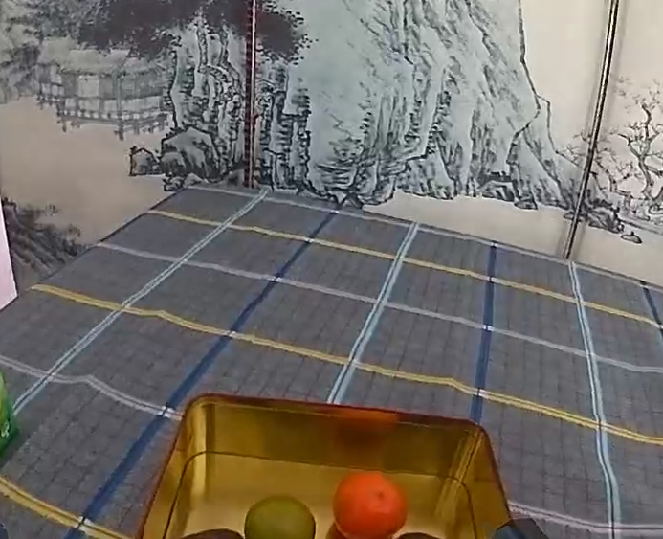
(1) So which is further, the spot at <87, 292> or the spot at <575, 435>? Return JSON.
Solution: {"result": "spot at <87, 292>"}
(2) Could you tell me how far apart the spot at <329, 187> and the spot at <74, 41> really are, in cm? Return JSON.
Solution: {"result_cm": 47.1}
(3) Compute the depth of the spot at <340, 125> in camera coordinates. (in cm) Return JSON.
Solution: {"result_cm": 83.6}
